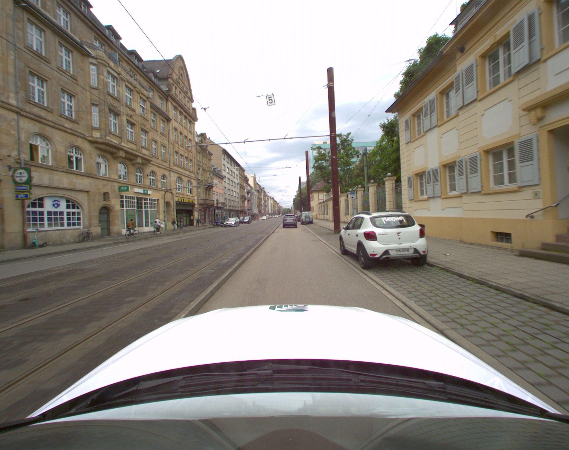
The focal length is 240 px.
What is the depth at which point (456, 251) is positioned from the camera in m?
7.46

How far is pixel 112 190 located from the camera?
869 inches

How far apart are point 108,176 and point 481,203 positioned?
27.3 meters

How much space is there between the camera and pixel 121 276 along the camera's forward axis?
6027 mm

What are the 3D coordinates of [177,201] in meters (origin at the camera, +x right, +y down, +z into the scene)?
(-15.49, -3.31, 34.15)

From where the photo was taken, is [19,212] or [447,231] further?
[19,212]

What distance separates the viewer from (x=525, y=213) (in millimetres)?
6669

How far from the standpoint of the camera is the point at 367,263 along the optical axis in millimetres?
6505

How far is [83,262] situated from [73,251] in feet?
25.8

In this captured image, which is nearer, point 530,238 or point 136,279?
point 136,279

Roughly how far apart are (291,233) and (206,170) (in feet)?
109

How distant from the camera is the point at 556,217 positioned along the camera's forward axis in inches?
243

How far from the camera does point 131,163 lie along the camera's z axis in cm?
2473

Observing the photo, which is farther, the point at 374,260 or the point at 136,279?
the point at 374,260

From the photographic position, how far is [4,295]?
486 cm

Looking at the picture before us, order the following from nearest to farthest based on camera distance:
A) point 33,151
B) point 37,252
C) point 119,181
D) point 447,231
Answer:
1. point 447,231
2. point 37,252
3. point 33,151
4. point 119,181

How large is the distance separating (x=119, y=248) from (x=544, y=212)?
1840cm

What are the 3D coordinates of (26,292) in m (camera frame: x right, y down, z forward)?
(-5.32, 1.37, 4.96)

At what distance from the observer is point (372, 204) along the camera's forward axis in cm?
2146

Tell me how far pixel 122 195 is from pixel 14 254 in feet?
38.5

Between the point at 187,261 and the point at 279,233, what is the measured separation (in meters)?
12.8

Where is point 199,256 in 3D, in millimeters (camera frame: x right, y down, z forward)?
(-3124, 1115, 8755)

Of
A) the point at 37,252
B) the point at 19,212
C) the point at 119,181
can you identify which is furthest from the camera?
the point at 119,181
